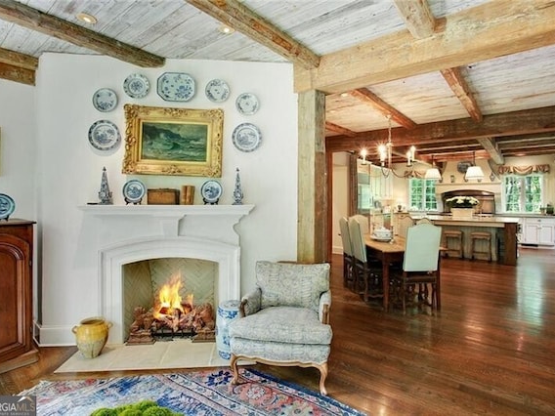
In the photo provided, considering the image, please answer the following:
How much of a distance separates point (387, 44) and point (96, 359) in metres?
3.66

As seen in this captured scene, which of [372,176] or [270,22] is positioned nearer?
[270,22]

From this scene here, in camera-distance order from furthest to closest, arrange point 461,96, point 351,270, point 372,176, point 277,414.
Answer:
point 372,176
point 351,270
point 461,96
point 277,414

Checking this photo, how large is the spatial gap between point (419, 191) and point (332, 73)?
9.23m

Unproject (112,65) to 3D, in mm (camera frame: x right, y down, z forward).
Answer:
(-1601, -1387, 3160)

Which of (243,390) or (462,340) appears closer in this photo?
(243,390)

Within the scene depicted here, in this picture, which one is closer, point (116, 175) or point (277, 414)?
point (277, 414)

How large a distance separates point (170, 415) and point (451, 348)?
8.82ft

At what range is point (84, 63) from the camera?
313 centimetres

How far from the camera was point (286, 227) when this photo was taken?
328 cm

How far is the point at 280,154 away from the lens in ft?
10.7

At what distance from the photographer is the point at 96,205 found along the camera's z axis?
9.52 feet

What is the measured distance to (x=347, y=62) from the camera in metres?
2.87

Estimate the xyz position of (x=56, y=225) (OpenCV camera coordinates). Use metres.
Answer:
(-2.10, 0.16, 3.11)

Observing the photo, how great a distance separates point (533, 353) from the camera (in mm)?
2750

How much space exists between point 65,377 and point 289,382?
174 cm

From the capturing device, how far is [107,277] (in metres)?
3.11

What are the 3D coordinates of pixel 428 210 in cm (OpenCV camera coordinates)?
(522, 8, 1080)

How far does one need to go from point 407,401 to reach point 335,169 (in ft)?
20.8

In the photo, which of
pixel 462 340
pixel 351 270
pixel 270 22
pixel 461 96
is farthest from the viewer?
pixel 351 270

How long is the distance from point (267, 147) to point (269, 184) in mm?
370

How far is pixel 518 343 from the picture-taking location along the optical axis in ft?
9.73

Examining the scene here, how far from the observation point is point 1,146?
3.18 metres
